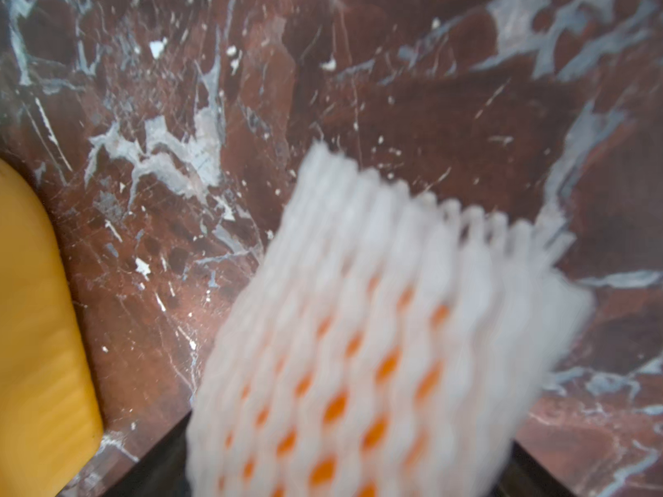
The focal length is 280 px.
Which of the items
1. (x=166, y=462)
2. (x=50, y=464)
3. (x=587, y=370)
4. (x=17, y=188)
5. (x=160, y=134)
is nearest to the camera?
(x=166, y=462)

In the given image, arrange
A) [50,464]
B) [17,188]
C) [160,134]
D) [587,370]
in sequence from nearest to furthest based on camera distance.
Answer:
[587,370] < [160,134] < [17,188] < [50,464]

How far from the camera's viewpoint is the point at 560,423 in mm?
99

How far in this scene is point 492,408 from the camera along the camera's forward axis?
3.13 inches

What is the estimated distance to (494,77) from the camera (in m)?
0.07

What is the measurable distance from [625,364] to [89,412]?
0.29 metres

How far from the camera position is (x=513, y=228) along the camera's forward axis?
0.08 m

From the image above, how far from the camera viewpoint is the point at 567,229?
0.262 feet

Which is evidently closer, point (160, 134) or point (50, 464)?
point (160, 134)

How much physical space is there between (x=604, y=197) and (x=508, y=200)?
2.3cm

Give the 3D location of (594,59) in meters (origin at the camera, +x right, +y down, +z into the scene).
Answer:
(0.064, -0.043, 0.067)

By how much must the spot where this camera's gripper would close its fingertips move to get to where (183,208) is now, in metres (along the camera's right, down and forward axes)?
(-0.067, -0.068, 0.029)

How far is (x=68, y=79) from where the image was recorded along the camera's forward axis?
0.12m

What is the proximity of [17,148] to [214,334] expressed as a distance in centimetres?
13.8

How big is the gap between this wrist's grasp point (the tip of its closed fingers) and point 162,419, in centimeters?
15.9

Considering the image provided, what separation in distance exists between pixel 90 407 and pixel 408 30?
27.7 cm

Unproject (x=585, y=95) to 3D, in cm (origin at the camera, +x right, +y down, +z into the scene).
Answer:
(6.4, -3.6, 7.0)

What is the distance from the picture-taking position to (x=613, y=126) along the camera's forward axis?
0.07 metres

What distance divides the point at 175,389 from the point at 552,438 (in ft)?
0.63

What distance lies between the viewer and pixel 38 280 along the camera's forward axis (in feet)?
0.49

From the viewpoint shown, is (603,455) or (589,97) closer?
(589,97)

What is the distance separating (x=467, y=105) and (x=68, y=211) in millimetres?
193

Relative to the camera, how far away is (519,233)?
84 mm

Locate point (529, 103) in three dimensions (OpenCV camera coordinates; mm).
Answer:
(53, -36, 74)

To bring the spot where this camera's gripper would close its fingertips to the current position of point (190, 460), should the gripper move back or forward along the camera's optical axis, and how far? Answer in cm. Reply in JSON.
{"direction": "back", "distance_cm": 1.8}

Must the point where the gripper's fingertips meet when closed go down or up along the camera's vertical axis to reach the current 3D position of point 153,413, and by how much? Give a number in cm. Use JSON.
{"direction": "down", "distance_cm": 5.3}

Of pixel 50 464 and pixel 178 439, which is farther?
pixel 50 464
